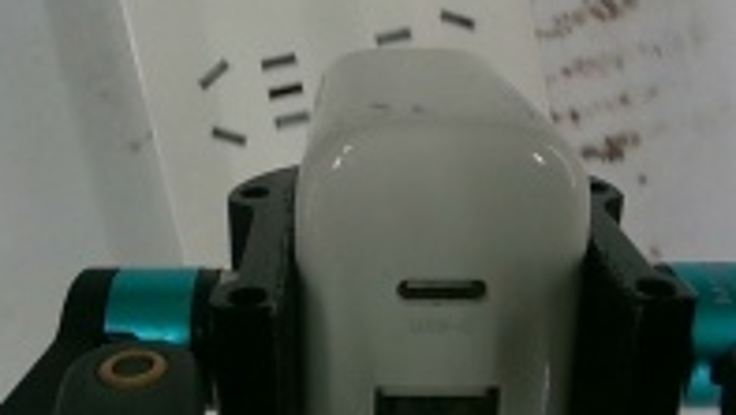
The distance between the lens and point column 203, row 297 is 0.086 m.
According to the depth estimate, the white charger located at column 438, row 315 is 0.086 m from the camera.
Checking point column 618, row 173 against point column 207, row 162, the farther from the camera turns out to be point column 618, row 173.
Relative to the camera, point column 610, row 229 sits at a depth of 0.096 m.
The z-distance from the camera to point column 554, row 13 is 0.203 m.
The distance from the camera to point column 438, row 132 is 0.081 m.
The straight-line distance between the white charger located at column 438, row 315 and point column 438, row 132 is 0.019 m.
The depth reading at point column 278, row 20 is 0.173 m.
